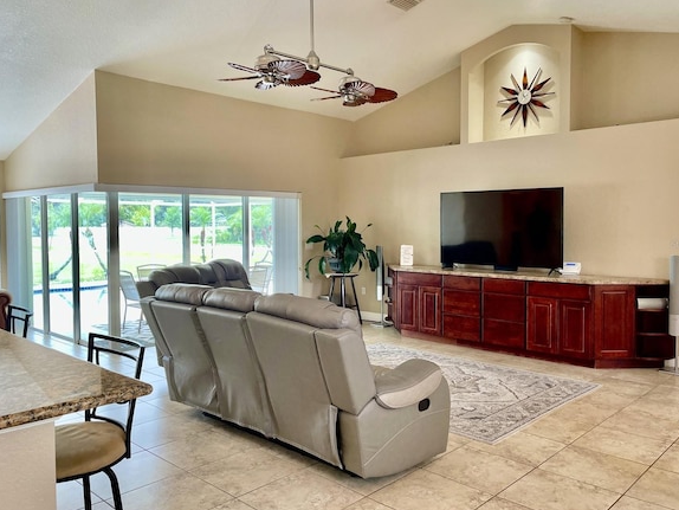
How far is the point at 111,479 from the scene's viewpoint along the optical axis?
6.97ft

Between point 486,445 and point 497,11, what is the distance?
4766mm

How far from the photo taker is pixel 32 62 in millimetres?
5418

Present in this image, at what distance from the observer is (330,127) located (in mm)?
8637

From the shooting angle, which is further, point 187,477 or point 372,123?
point 372,123

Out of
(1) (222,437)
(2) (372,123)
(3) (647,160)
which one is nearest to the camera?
(1) (222,437)

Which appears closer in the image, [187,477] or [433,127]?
[187,477]

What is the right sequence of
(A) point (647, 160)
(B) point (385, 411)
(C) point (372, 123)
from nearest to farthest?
(B) point (385, 411), (A) point (647, 160), (C) point (372, 123)

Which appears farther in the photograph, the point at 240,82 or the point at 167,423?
the point at 240,82

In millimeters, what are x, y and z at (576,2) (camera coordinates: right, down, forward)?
(2399, -2550, 5380)

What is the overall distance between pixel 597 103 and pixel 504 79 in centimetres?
124

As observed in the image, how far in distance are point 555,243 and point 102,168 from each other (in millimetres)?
5152

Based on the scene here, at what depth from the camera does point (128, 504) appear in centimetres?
292

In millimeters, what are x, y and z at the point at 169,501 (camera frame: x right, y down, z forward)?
(-931, 1349, 2964)

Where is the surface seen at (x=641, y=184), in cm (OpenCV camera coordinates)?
(322, -76, 571)

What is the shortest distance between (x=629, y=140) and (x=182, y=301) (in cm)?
489

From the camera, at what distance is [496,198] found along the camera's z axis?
649 centimetres

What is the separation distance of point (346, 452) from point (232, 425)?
4.38ft

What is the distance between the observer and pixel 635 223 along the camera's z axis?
19.0 feet

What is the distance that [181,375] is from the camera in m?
4.17

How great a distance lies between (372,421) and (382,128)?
251 inches

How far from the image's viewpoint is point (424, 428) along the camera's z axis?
3283 millimetres

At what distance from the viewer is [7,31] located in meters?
4.81
